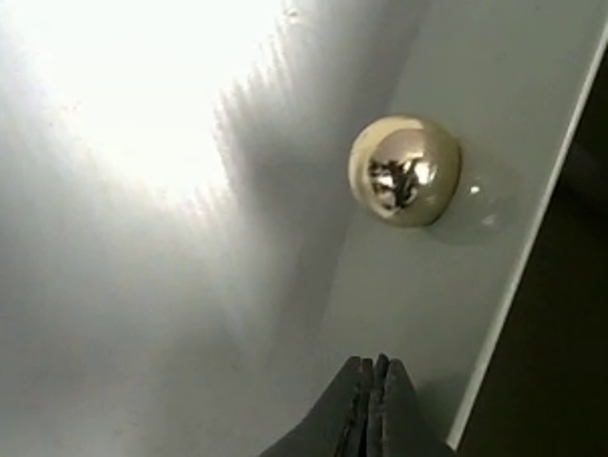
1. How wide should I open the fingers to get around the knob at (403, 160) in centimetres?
2.1 centimeters
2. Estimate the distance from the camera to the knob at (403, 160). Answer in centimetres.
14.5 centimeters
